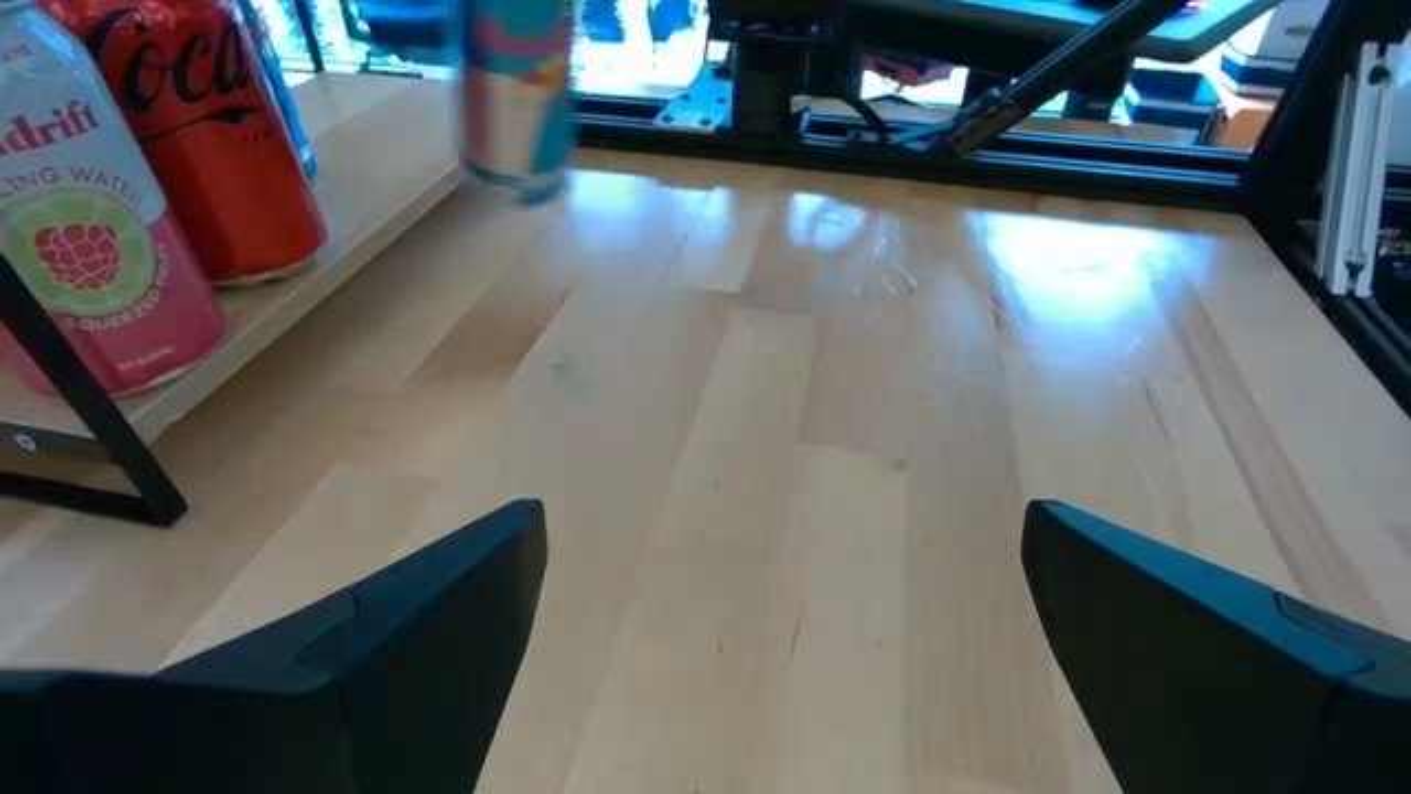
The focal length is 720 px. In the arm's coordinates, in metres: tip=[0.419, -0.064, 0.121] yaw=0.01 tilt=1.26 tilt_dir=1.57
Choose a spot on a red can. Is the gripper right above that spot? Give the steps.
Red can: at (168, 45)
Where the gripper would land: below the picture
Gap right in the picture ≈ -0.199 m
Gap up in the picture ≈ 0.193 m
Picture right, in the arm's axes = (cos(yaw), sin(yaw)) = (cos(0.01), sin(0.01)) = (1.000, 0.010)
Picture up, in the arm's axes = (-sin(yaw), cos(yaw)) = (-0.010, 1.000)
Move = gap right * picture right + gap up * picture up = -0.199 * (1.000, 0.010) + 0.193 * (-0.010, 1.000) = (-0.201, 0.191) m
New position = tip + move = (0.419, -0.064) + (-0.201, 0.191) = (0.218, 0.127) m
Length of the move = sqrt((-0.201)^2 + 0.191^2) = 0.277 m
Lined up (within 0.02 m)? 0.277 >= 0.02, so no
